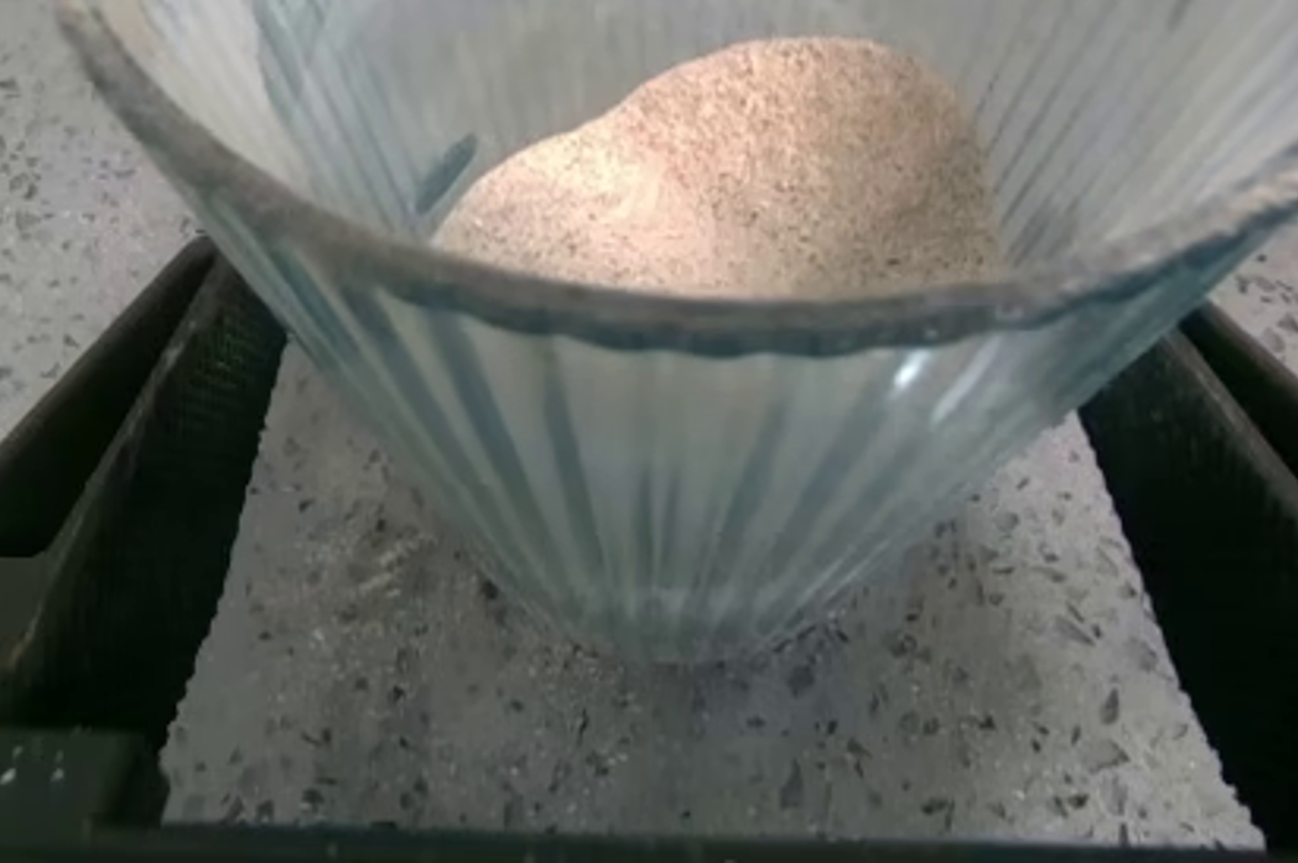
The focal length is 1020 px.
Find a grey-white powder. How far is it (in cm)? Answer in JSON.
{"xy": [776, 174], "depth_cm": 14.3}
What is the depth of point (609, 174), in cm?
14.9
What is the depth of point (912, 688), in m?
0.134
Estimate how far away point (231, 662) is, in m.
0.140
